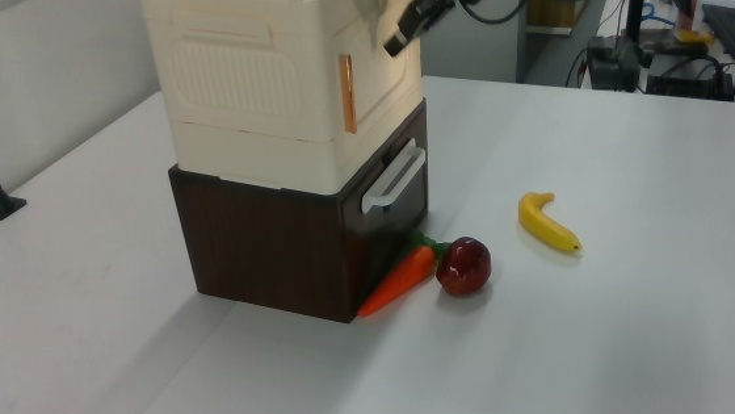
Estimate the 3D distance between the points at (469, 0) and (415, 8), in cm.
6.9
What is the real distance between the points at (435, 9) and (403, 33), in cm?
6.4
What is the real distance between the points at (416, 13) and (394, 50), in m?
0.092
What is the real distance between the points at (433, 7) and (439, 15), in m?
0.024
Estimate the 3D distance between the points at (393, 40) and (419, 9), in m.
0.085
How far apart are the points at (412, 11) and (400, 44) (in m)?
0.080
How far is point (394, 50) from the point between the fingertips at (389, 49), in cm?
1.5
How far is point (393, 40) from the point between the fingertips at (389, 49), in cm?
2.3
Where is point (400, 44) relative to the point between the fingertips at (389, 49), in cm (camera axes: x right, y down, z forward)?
1.6, -0.2, -1.8
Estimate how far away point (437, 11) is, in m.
1.023
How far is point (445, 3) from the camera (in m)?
1.017
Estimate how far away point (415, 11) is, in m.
0.990
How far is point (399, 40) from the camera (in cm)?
106.2
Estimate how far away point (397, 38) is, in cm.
106.3
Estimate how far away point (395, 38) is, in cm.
106.4
